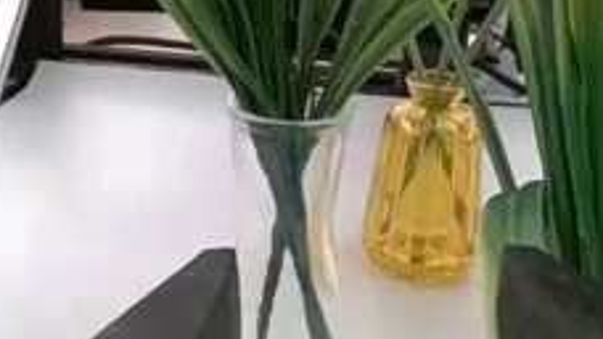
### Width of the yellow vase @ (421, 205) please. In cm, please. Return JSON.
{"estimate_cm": 5.5}

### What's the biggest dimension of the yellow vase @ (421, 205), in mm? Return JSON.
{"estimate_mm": 113}

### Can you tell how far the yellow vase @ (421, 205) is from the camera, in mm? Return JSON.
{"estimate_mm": 468}

